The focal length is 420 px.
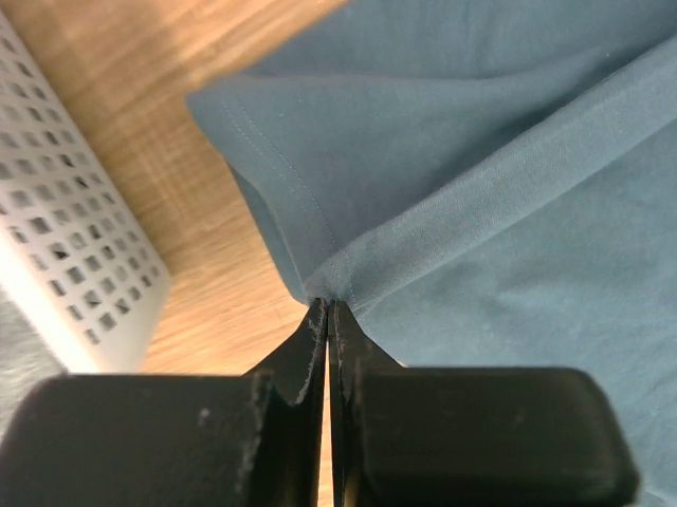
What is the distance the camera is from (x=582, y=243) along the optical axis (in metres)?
0.202

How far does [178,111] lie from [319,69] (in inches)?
2.86

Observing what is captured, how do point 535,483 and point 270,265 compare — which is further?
point 270,265

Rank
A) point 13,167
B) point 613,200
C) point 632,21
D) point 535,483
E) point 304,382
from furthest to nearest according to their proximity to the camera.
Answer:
point 613,200, point 632,21, point 13,167, point 304,382, point 535,483

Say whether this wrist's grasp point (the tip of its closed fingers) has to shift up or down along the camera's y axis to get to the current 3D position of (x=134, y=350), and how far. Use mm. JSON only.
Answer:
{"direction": "down", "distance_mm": 21}

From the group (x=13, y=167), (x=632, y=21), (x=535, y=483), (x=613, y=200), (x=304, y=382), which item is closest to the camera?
(x=535, y=483)

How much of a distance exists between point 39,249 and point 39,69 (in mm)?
118

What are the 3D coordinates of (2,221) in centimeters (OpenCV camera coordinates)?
(-9.8, -1.0, 11.9)

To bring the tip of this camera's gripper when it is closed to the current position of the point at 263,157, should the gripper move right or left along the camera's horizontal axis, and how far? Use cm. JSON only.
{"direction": "left", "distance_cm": 3.4}

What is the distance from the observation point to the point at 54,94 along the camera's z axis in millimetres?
195

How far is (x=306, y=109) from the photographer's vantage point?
19.2cm

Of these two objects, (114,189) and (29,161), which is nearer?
(29,161)

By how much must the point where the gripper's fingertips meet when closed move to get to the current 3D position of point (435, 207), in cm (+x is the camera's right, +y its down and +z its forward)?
(4.6, -4.0, 3.7)

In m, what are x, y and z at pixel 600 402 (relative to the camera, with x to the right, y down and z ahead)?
(0.021, 0.012, 0.034)

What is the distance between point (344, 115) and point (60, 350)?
14.5cm

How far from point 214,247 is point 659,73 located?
221mm

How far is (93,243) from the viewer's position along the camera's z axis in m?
0.171

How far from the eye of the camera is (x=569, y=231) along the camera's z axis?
0.661 ft

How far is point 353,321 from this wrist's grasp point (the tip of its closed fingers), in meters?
0.032

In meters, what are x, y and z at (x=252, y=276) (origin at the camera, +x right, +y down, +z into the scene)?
(-0.049, 0.011, 0.232)

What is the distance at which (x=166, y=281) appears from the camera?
0.223 metres

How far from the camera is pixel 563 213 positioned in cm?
19.9

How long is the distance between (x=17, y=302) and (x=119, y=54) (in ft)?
0.430

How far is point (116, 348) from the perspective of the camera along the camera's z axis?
6.22 inches

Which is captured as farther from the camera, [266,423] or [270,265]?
[270,265]

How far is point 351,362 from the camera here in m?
0.087

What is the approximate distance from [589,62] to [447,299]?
4.88 inches
